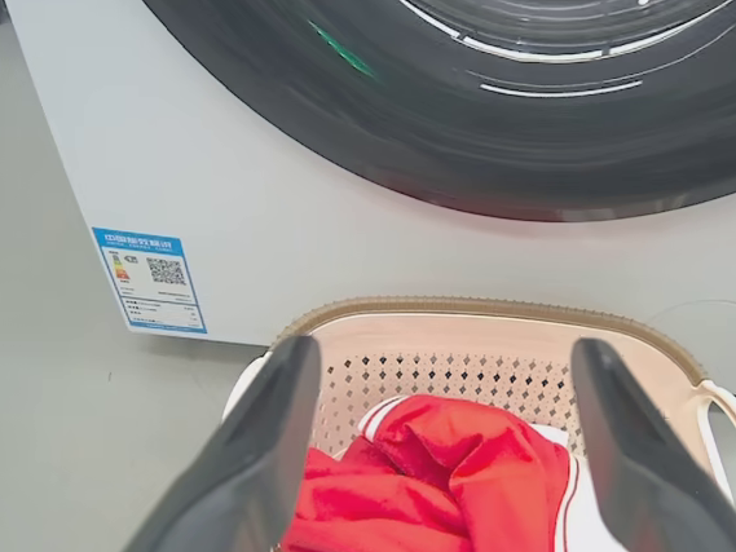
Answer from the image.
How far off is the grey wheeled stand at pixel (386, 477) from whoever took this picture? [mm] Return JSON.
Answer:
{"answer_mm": null}
Can you estimate how far the spot at (338, 16) is from the spot at (405, 83)? [mm] Return JSON.
Answer:
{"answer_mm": 45}
If I drew a straight line from the spot at (321, 126) to the spot at (545, 131), how long would it be? [mm] Return JSON.
Answer:
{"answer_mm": 117}
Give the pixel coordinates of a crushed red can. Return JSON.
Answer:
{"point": null}
Find the washing machine door and give the pixel. Return JSON.
Answer:
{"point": [251, 58]}
